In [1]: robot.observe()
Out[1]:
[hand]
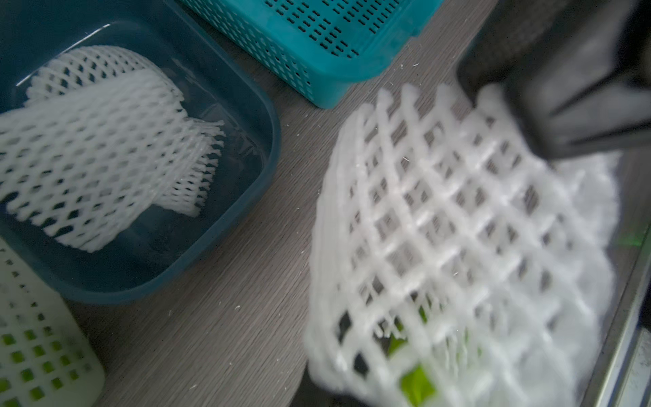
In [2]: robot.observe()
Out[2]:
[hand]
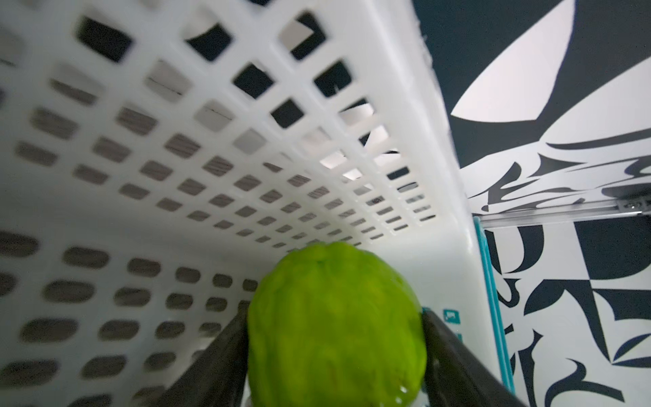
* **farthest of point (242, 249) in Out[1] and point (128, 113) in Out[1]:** Point (242, 249) in Out[1]
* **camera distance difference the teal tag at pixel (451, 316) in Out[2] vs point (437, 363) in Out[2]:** 4.0 cm
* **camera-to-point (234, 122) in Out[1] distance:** 21.6 cm
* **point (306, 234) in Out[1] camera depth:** 21.3 cm
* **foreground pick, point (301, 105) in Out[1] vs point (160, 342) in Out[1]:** Point (160, 342) in Out[1]
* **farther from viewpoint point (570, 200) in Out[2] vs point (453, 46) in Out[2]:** Point (570, 200) in Out[2]
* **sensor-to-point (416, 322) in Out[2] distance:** 8.5 cm
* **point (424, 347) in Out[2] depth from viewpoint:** 8.3 cm
